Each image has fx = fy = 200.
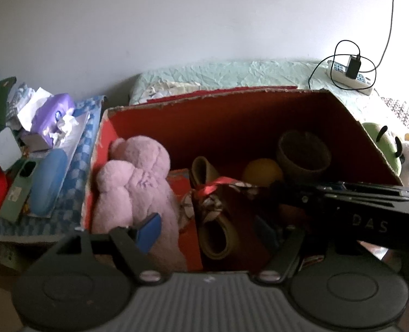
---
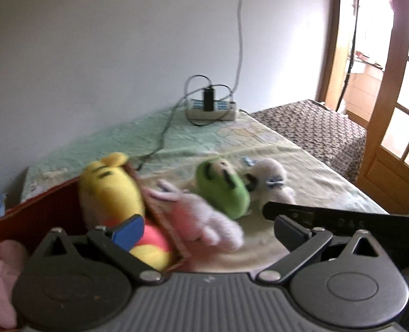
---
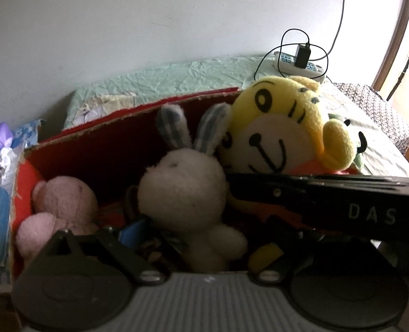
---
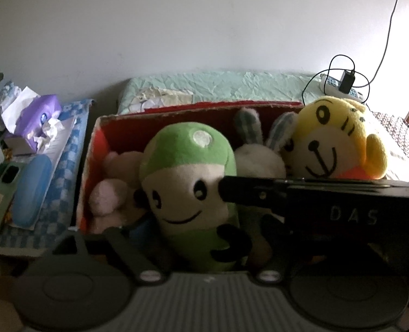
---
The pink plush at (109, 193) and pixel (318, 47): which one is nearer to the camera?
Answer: The pink plush at (109, 193).
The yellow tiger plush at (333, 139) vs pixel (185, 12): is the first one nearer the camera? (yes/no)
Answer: Yes.
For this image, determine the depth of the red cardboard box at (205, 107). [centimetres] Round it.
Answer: 20 centimeters.
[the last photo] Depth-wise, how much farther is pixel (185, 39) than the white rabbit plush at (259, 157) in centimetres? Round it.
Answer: 29 centimeters.
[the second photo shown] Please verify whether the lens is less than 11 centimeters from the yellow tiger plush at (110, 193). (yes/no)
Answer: No.
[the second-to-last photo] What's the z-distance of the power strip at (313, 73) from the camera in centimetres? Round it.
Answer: 50 centimeters.
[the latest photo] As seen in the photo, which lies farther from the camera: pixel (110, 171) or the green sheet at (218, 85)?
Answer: The green sheet at (218, 85).
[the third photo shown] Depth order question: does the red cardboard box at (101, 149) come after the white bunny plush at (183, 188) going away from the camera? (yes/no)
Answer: Yes.
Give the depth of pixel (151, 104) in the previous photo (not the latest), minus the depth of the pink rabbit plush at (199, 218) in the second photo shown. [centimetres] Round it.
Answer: -11 centimeters.
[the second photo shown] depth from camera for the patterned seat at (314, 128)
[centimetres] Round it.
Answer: 87 centimeters.
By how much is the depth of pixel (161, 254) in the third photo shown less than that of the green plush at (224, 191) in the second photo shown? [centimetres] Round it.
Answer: 15 centimeters.
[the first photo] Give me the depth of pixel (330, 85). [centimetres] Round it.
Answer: 48 centimeters.
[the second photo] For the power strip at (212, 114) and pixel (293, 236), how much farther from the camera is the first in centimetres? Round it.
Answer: 53 centimeters.
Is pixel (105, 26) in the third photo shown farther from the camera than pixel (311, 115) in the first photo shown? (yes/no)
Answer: Yes.
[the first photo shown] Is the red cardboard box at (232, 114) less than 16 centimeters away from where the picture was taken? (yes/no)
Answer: No.
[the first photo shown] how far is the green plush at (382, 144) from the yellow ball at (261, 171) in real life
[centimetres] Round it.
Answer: 23 centimeters.
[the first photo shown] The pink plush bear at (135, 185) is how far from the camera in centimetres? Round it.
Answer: 17 centimeters.
